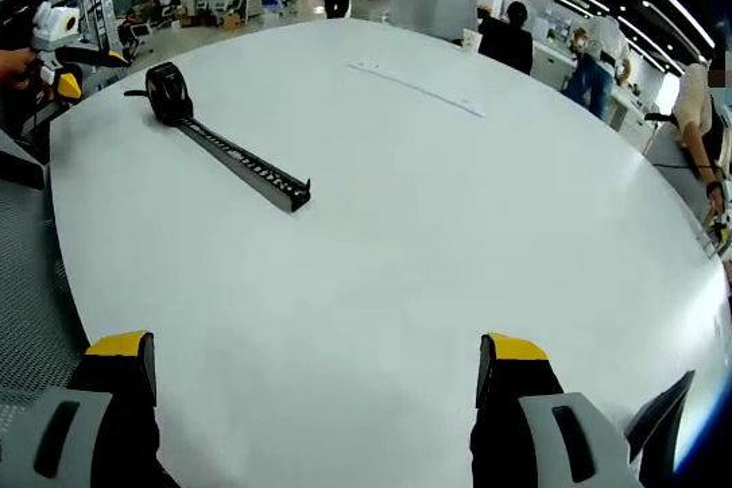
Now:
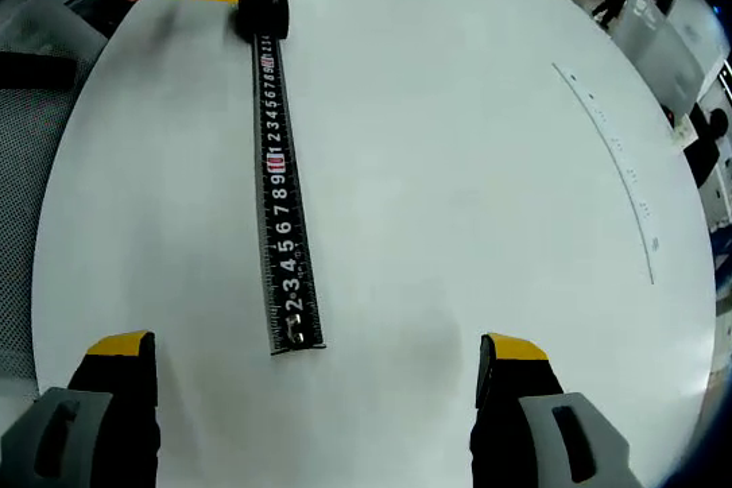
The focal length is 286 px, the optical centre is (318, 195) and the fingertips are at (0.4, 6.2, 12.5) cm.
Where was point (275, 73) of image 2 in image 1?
[217, 139]
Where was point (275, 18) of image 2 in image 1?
[186, 109]
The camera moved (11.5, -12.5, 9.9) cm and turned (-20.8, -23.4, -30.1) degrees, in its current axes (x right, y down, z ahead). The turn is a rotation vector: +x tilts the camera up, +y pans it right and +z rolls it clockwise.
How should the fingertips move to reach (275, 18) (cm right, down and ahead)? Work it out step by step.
Same point in image 1: (186, 109)
Lens distortion: noticeable, but triangulation still works here
With the camera's turn undone = (186, 109) rotated by (20.8, 23.4, 30.1) degrees = (391, -46)
Shift in x = 391 − 275 = 116 px
Pixels from centre = 391 − 318 = 73 px
Depth = (focal length × move right − pixels from centre × move ahead) ÷ shift = (286 × 11.5 − 73 × 9.9) ÷ 116 = (3289 − 722.7) ÷ 116 = 2566.3 ÷ 116 = 22.1 cm
Right of the camera ≈ -3.9 cm
Down from the camera ≈ -16.1 cm
From the fingertips = (right, down, depth) − fingertips = (-3.9, -16.1, 22.1) − (0.4, 6.2, 12.5) = (-4.3, -22.3, 9.6) cm
Between the fingers? no
